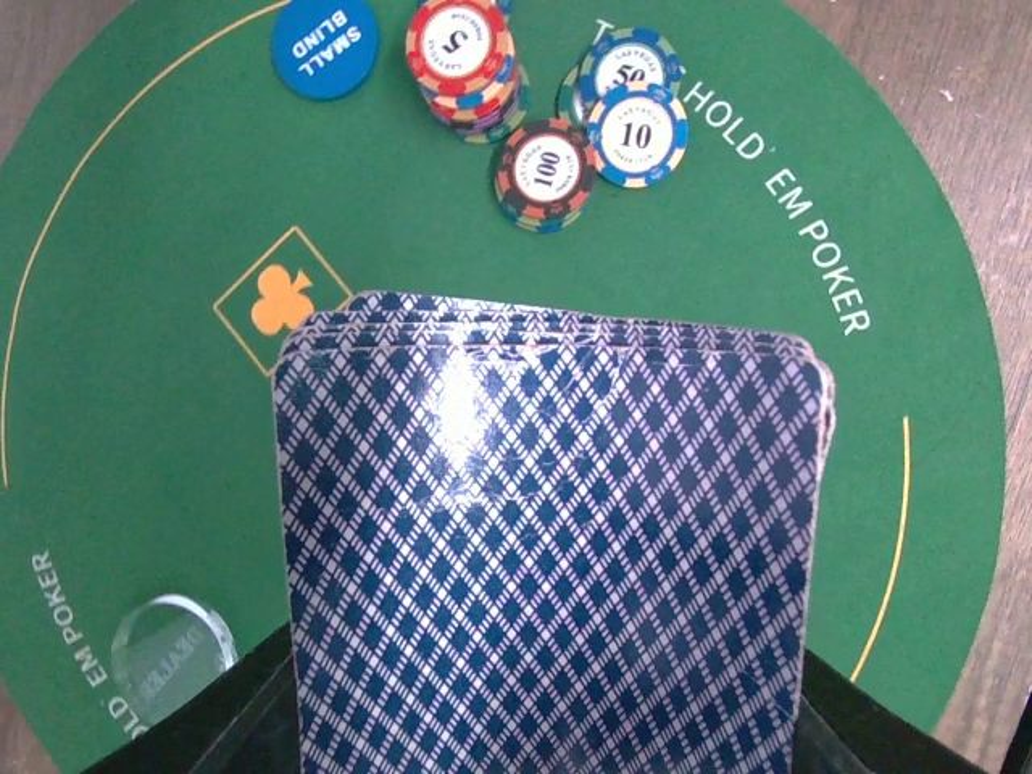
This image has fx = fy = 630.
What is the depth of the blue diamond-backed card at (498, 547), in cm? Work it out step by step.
Real span ≈ 5.5 cm
Edge pixels: (286, 547), (811, 547)
Span in pixels = 811 − 286 = 525 px
Distance from the camera = focal length × real span / span in pixels = 630 × 5.5 / 525 = 6.6 cm
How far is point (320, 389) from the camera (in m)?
0.065
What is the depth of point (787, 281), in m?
0.253
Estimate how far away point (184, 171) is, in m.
0.292
